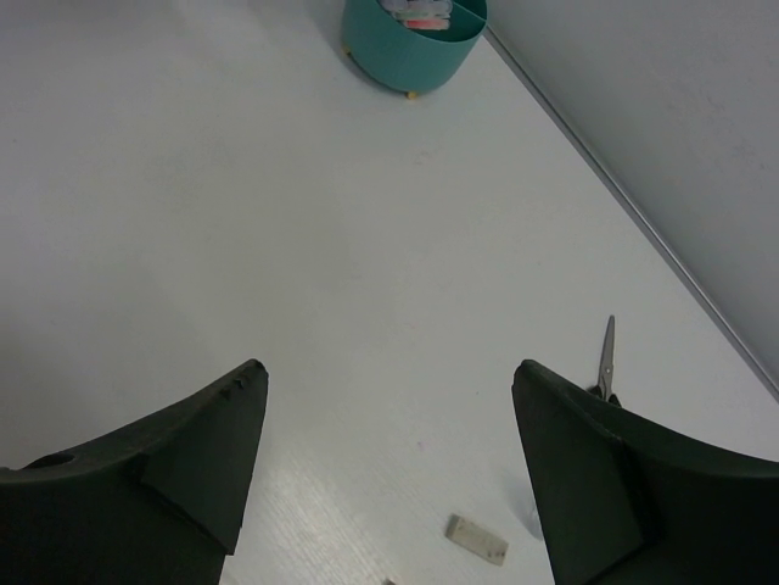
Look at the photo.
Should the robot move its gripper left or right to get away from the scissors at pixel (604, 383)? Return JSON.
=> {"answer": "left"}
Should the robot shift its gripper right or left to close the space between the gripper and the teal organiser cup at pixel (412, 61)? Return JSON.
=> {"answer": "right"}
If you start at the teal organiser cup at pixel (412, 61) and move toward the scissors at pixel (604, 383) in the picture, do you go down or up? Return JSON.
=> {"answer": "down"}
